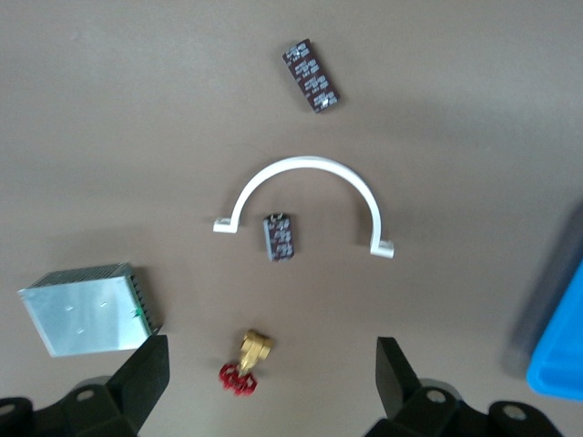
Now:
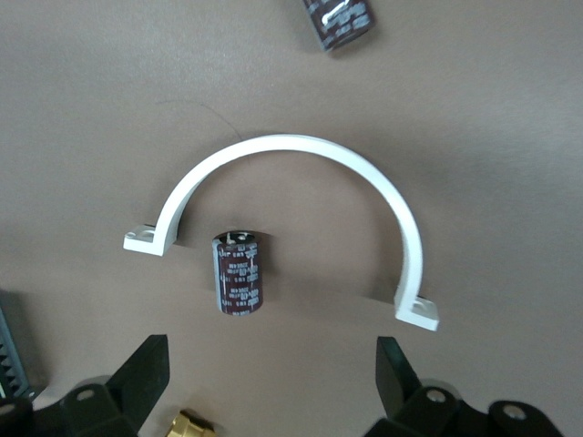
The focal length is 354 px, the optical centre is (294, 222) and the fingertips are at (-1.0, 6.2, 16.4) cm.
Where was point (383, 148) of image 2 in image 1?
[353, 159]
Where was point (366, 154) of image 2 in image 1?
[344, 162]
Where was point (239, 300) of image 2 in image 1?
[282, 252]
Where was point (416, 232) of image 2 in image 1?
[376, 205]
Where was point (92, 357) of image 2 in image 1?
[191, 301]
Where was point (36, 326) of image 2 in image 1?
[155, 286]
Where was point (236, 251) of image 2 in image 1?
[278, 224]
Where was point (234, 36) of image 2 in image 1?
[263, 107]
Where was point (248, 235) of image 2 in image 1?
[283, 214]
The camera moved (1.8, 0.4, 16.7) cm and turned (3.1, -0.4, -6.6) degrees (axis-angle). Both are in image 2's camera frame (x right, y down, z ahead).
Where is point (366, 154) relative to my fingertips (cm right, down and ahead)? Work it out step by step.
In image 1: (344, 162)
Lens distortion: small
With the camera's turn undone = (344, 162) rotated by (-3.1, 0.4, 6.6) degrees = (352, 188)
Disparity in y = 188 - 154 = 34 px
Pixels from centre = 188 - 222 = -34 px
Depth = (focal length * move down - pixels from centre * move ahead) / disparity = (354 * 0.4 - (-34) * 16.7) / 34 = (141.6 - (-567.8)) / 34 = 709.4 / 34 = 20.9 cm
Right of the camera = (x - centre x) * depth / focal length = (366 - 294) * 20.9 / 354 = 4.3 cm
Down from the camera = (y - centre y) * depth / focal length = (154 - 222) * 20.9 / 354 = -4.0 cm
From the fingertips = (right, down, depth) - fingertips = (4.3, -4.0, 20.9) - (-1.0, 6.2, 16.4) = (5.3, -10.2, 4.5) cm
Between the fingers? no
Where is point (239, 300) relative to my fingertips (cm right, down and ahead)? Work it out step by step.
In image 1: (282, 252)
Lens distortion: small
With the camera's turn undone = (282, 252) rotated by (-3.1, 0.4, 6.6) degrees = (280, 270)
Disparity in x = 280 - 239 = 41 px
Pixels from centre = 280 - 294 = -14 px
Depth = (focal length * move right - pixels from centre * move ahead) / disparity = (354 * 1.8 - (-14) * 16.7) / 41 = (637.2 - (-233.8)) / 41 = 871 / 41 = 21.2 cm
Right of the camera = (x - centre x) * depth / focal length = (239 - 294) * 21.2 / 354 = -3.3 cm
Down from the camera = (y - centre y) * depth / focal length = (300 - 222) * 21.2 / 354 = 4.7 cm
From the fingertips = (right, down, depth) - fingertips = (-3.3, 4.7, 21.2) - (-1.0, 6.2, 16.4) = (-2.3, -1.5, 4.8) cm
Between the fingers? no
